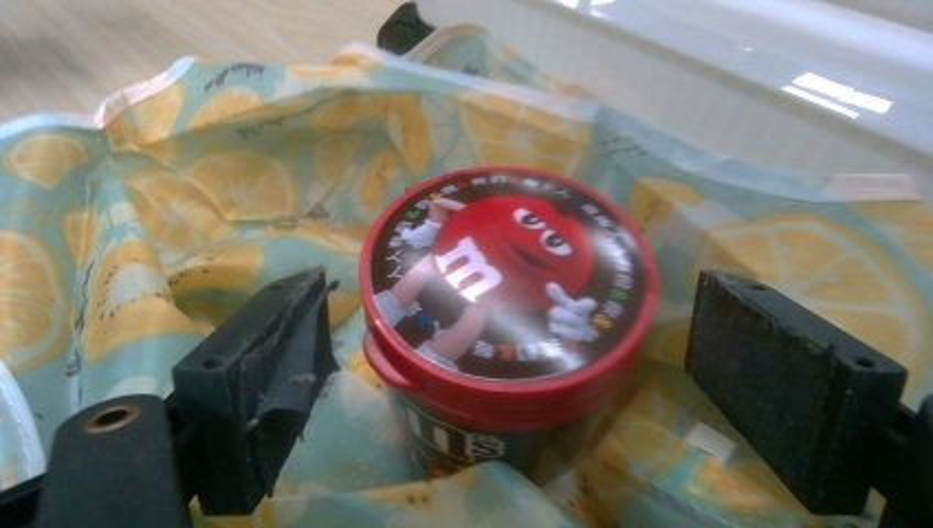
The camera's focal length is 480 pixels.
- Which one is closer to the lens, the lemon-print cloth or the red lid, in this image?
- the red lid
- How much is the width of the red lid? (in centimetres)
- 5.8 cm
